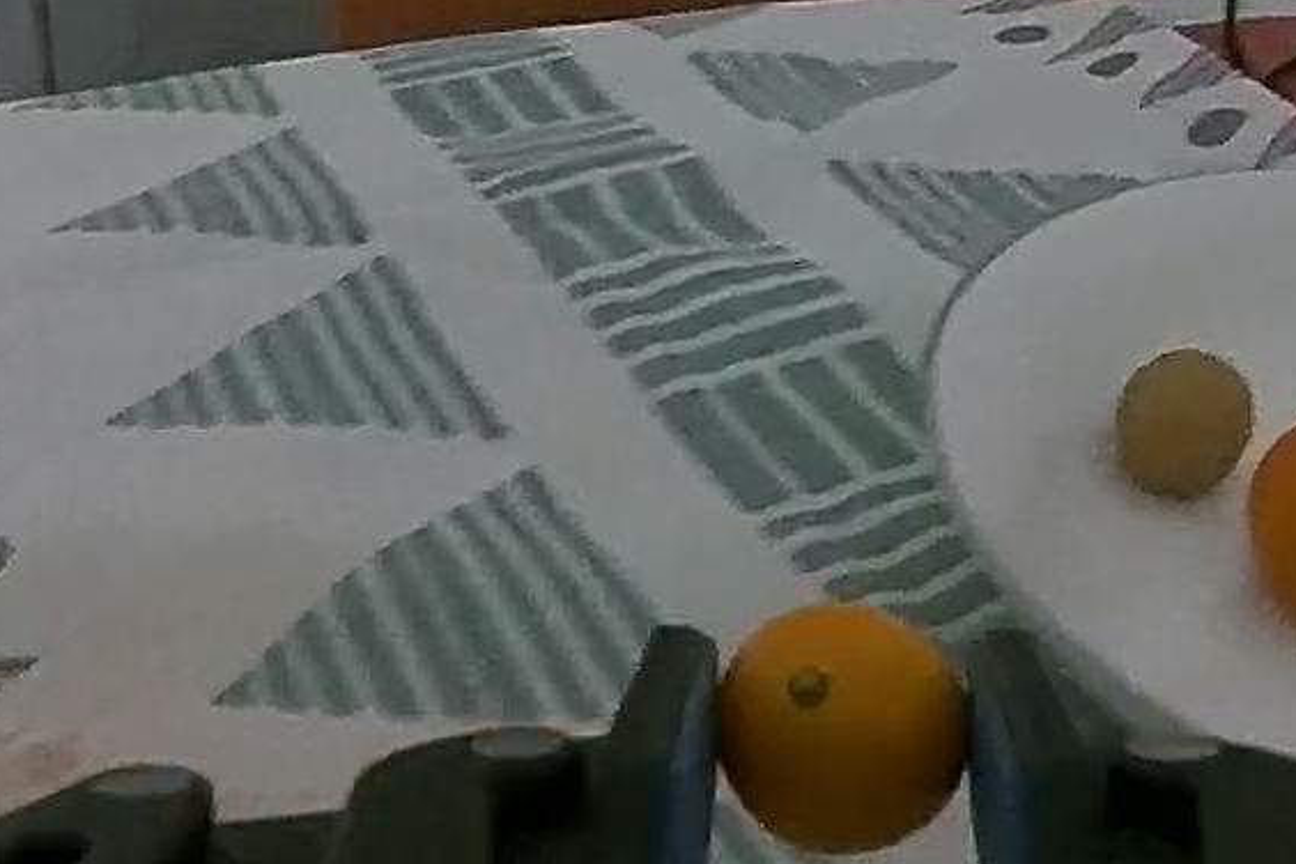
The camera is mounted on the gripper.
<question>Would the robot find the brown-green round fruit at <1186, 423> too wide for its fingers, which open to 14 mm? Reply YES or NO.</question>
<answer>YES.</answer>
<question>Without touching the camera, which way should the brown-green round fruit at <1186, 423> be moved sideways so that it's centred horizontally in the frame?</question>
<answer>Left.</answer>
